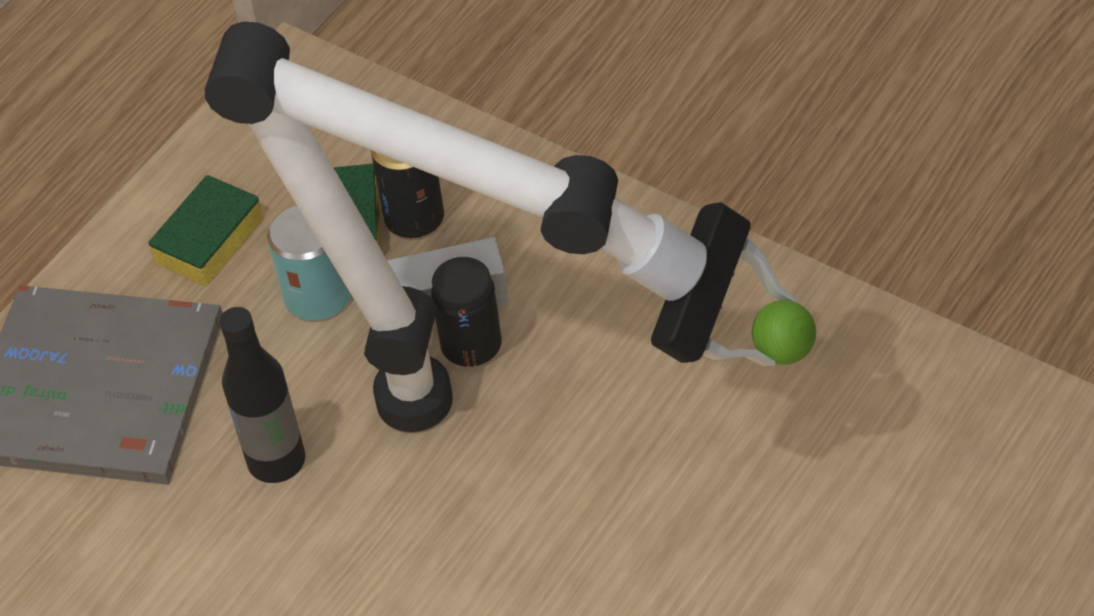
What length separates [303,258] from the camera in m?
2.278

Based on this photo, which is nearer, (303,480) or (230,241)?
(303,480)

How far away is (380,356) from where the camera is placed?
2.177 m

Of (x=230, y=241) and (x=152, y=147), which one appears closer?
(x=230, y=241)

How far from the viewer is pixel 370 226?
94.00 inches

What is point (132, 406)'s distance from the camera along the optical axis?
89.99 inches

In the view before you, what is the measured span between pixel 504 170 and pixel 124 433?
562 mm

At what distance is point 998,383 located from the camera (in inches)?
88.86

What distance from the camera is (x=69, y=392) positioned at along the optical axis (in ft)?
7.555

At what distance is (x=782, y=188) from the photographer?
11.472 ft

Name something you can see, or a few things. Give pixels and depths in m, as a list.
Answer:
- jar [466,312]: 2.238 m
- sponge [205,230]: 2.403 m

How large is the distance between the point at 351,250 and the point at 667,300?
29.6 cm

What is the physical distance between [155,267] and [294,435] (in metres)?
0.324

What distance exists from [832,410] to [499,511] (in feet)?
1.148

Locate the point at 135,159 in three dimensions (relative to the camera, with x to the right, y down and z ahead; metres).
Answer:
(-0.665, -0.241, 3.625)

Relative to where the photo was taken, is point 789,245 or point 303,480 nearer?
point 303,480

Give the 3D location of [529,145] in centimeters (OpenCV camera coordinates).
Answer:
(-2.0, -18.0, 249.5)

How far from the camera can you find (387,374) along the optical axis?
2233 mm
